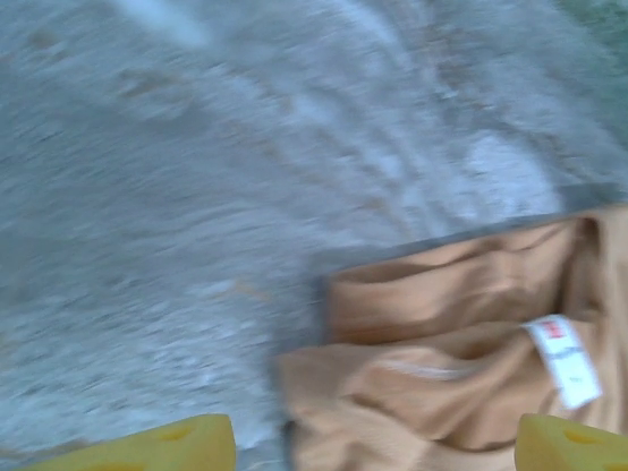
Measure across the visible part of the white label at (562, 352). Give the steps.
True span ≈ 3.5 cm
Edges: (544, 317), (587, 402)
Span in the image = √((587 − 544)² + (402 − 317)²) = 95 px
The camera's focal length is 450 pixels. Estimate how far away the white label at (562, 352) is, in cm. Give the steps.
Depth = focal length × true span / span in the image = 450 × 3.5 / 95 = 16.6 cm
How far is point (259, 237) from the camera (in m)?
0.155
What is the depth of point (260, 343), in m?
0.154
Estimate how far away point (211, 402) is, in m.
0.145
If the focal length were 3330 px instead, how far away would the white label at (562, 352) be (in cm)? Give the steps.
Depth = focal length × true span / span in the image = 3330 × 3.5 / 95 = 122.7 cm
